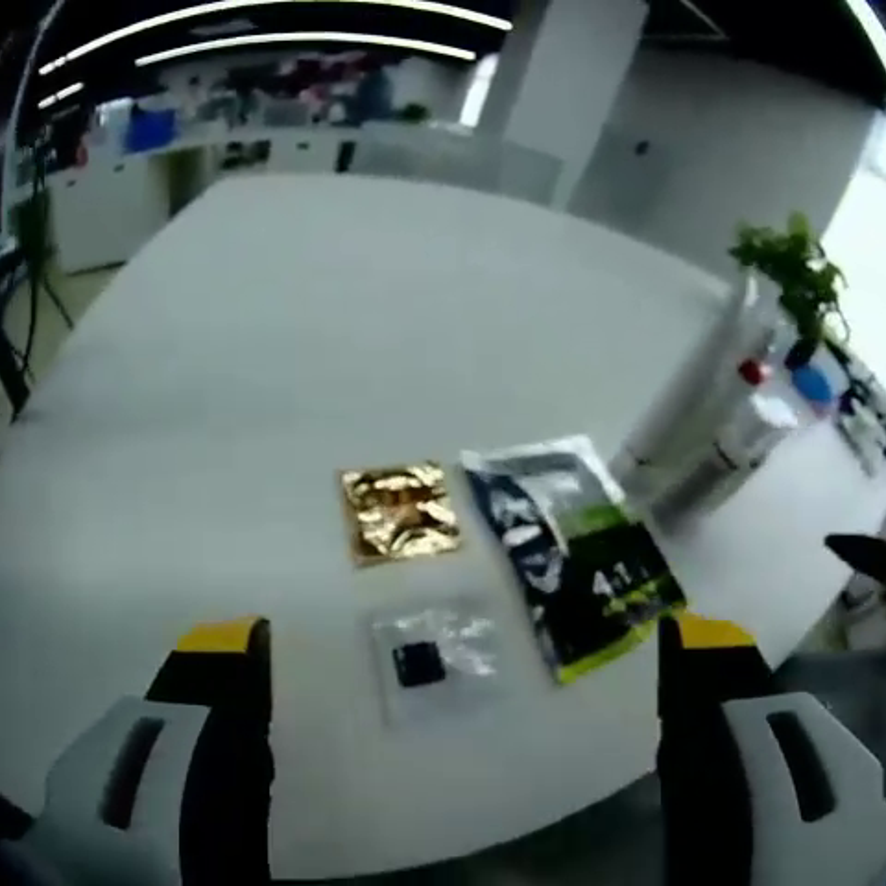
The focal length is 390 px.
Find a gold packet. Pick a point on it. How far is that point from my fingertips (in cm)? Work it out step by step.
Where the fingertips would meet: pixel (442, 605), depth ≈ 12.4 cm
Gold packet: pixel (403, 517), depth ≈ 22.4 cm
Ahead = object depth − fingertip depth = 22.4 − 12.4 = 10.0 cm
Right of the fingertips ≈ -2.5 cm
Down from the fingertips ≈ -1.4 cm
Total distance = √(ahead² + right² + down²) = √(10.0² + (-2.5)² + (-1.4)²) = 10.4 cm
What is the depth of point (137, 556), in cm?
16.2
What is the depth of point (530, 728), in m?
0.159
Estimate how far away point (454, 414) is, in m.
0.290
